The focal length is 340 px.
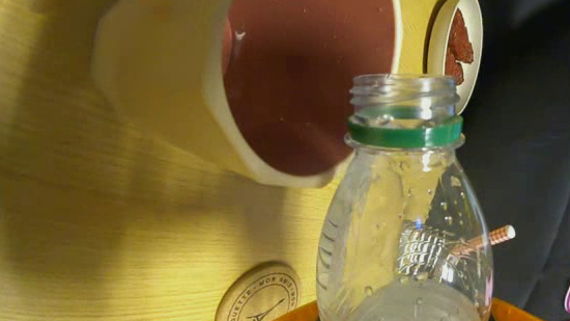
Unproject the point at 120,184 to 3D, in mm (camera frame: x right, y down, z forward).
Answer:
(-96, 14, 177)

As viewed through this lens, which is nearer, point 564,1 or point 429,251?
point 429,251

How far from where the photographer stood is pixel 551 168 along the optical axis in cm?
43.1

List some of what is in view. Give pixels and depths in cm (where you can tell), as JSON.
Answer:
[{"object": "pale yellow wooden table", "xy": [70, 209]}, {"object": "clear plastic bottle", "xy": [402, 262]}, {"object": "green ring", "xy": [404, 137]}, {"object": "dark printed emblem", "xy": [258, 300], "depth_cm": 25.6}]

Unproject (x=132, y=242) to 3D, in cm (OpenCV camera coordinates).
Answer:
(-9.5, 5.2, 18.2)

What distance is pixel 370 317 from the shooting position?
9.0cm

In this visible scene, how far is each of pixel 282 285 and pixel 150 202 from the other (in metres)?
0.147

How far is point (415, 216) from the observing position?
0.084 m

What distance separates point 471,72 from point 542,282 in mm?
446

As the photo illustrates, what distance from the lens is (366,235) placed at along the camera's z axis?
0.090 meters

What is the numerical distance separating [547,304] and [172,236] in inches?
22.46

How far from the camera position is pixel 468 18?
0.450m

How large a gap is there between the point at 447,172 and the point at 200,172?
0.163m

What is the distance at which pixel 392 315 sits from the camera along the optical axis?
86 millimetres

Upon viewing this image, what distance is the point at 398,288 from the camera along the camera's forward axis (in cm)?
8.5

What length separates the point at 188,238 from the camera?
212mm

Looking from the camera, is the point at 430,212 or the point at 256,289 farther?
the point at 256,289

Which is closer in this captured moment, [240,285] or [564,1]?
[240,285]
